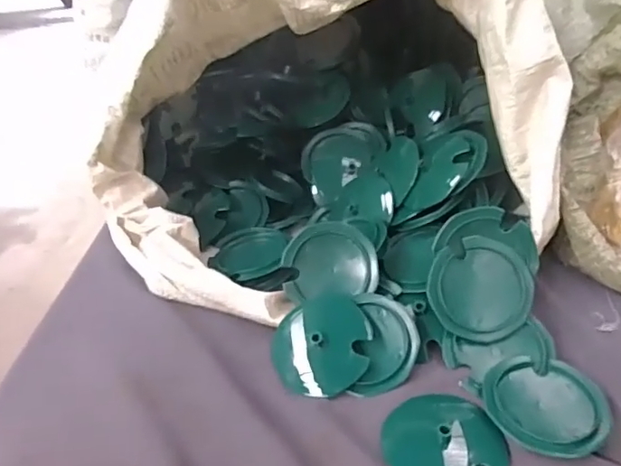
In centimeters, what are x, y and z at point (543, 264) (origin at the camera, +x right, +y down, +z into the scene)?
(21.1, 2.8, 48.3)

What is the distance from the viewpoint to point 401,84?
0.622 metres

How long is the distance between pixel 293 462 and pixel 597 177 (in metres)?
0.344

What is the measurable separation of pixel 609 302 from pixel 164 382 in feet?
1.175

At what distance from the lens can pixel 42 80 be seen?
86.33 inches

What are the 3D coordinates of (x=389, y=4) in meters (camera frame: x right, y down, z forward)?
(0.091, -0.263, 0.609)

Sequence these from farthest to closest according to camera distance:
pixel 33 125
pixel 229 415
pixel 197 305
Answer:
pixel 33 125 > pixel 197 305 > pixel 229 415

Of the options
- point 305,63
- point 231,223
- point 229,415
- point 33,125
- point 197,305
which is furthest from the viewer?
point 33,125

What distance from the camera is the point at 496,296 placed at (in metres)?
0.399

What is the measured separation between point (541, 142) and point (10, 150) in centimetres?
199.6

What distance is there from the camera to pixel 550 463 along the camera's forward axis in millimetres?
327

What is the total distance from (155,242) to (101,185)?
0.219 ft

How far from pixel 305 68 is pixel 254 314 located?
303mm

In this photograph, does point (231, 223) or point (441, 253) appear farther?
point (231, 223)

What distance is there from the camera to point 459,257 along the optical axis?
15.96 inches

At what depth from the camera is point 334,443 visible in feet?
1.136

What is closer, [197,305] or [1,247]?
[197,305]

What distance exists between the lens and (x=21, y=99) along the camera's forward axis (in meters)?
2.088

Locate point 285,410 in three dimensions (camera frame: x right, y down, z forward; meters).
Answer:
(-0.017, 0.122, 0.370)

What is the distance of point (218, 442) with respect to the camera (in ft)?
1.155

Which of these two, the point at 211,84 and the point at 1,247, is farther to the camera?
the point at 1,247

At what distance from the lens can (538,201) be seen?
43.0cm

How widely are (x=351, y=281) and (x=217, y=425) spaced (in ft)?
0.476
